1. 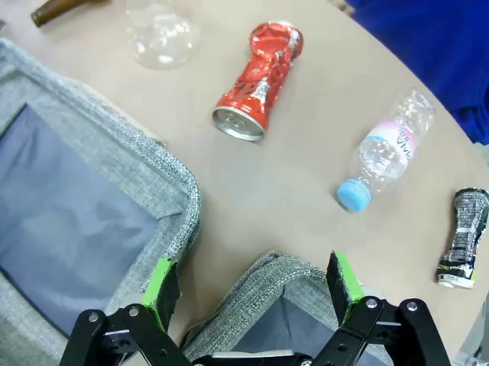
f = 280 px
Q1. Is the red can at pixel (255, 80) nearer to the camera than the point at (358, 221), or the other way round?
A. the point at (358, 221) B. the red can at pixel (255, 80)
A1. B

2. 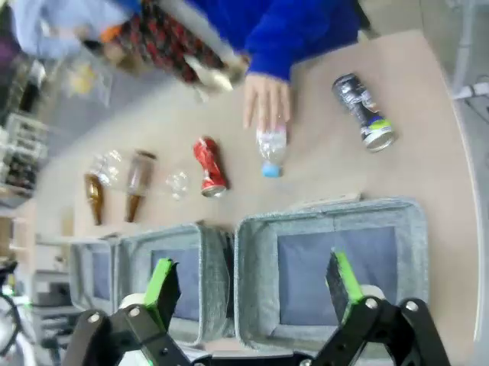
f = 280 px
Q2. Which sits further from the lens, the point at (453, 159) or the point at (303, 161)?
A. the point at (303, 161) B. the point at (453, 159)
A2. A

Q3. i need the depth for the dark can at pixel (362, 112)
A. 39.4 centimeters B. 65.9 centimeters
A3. A

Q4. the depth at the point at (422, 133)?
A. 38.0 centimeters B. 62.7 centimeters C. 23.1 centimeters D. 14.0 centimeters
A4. A

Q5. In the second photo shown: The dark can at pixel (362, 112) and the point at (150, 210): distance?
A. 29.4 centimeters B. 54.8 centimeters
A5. B

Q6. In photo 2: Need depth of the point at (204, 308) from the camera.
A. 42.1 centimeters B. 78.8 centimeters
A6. A

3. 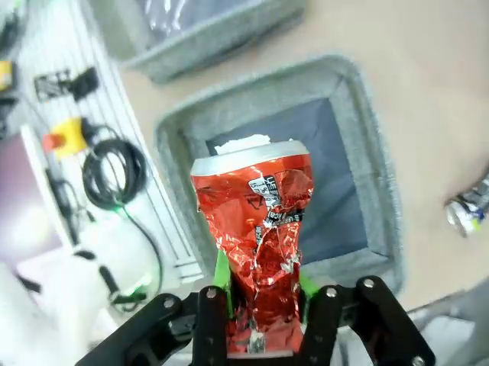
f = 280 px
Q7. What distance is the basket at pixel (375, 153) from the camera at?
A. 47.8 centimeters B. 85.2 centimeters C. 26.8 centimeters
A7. C

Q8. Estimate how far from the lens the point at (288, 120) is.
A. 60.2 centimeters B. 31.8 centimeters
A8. B

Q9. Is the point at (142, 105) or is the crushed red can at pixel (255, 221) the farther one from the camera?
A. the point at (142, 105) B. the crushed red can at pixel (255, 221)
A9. A

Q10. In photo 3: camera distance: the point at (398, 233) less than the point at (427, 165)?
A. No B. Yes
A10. B

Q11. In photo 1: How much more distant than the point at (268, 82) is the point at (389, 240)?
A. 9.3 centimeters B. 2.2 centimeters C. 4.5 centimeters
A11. C

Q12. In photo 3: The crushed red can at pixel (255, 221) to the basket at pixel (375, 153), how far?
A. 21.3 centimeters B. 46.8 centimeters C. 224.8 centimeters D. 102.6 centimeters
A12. A

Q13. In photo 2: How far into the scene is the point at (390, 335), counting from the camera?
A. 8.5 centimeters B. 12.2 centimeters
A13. A

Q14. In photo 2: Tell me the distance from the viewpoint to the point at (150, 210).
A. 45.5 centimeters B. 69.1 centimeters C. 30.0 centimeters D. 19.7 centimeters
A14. B

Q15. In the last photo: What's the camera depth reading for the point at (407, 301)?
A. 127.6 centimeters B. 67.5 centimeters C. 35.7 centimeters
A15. C

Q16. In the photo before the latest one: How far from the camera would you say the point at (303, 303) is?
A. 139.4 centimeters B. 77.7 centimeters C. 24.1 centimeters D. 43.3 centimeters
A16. D

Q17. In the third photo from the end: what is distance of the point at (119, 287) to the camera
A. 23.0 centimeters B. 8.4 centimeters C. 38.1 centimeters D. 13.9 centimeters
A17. A

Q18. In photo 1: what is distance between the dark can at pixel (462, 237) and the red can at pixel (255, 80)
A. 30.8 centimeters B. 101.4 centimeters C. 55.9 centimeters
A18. A

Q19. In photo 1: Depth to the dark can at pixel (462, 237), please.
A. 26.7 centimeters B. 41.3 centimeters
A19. A

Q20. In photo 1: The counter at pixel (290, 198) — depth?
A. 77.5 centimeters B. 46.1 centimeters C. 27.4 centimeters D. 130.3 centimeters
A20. C

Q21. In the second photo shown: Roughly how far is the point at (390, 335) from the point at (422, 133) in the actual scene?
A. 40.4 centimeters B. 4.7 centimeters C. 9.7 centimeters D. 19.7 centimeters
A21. A

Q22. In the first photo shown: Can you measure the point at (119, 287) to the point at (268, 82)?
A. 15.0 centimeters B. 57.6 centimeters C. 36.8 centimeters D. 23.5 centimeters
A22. D

